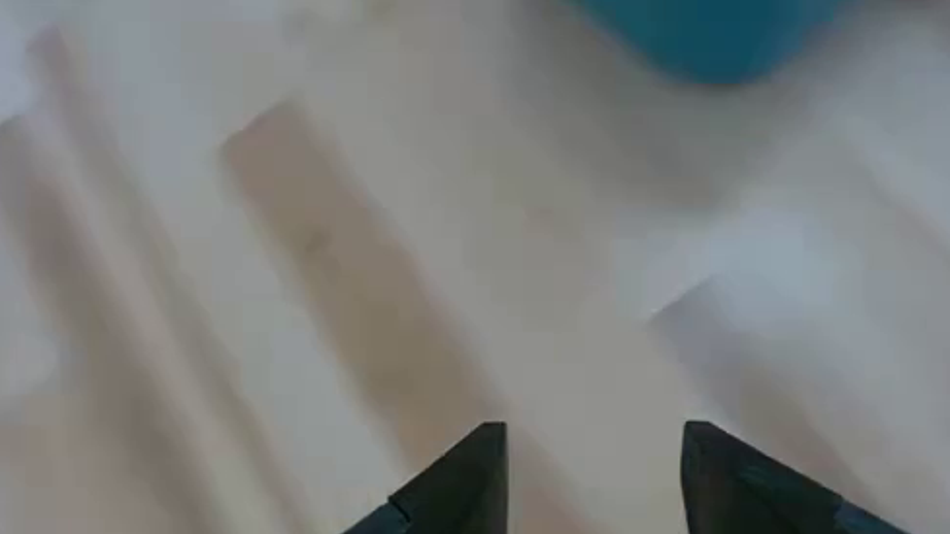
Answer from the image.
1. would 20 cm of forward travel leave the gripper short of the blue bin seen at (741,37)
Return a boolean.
False
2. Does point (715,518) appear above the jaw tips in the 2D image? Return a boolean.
False.
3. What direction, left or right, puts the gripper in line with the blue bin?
The lateral correction needed for the blue bin is to the right.
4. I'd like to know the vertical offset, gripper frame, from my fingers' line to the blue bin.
Seen from the wrist camera, the blue bin sits off the gripper axis vertically, at 7.7 cm up.
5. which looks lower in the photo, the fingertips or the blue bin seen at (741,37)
In the photo, the fingertips appear lower than the blue bin seen at (741,37).
